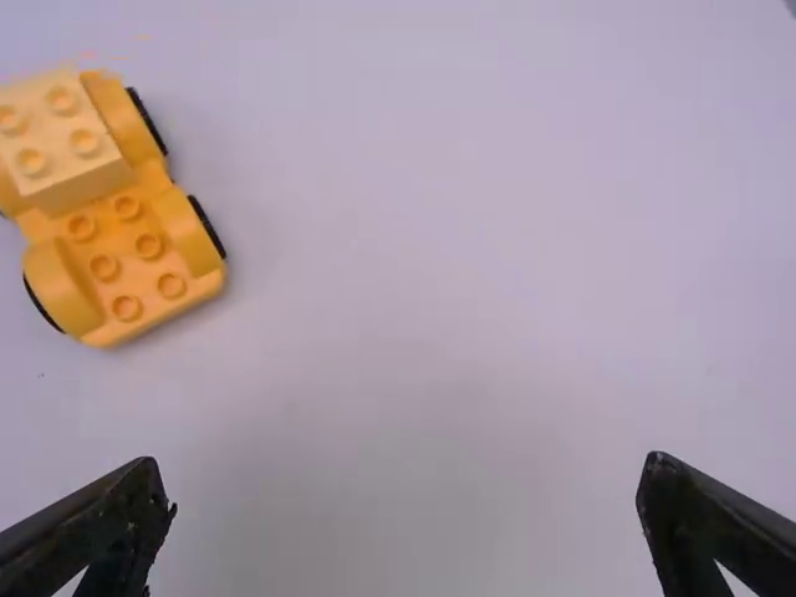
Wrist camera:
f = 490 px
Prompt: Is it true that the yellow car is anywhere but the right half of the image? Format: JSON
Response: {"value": "yes"}

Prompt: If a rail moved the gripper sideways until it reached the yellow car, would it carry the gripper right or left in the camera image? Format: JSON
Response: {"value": "left"}

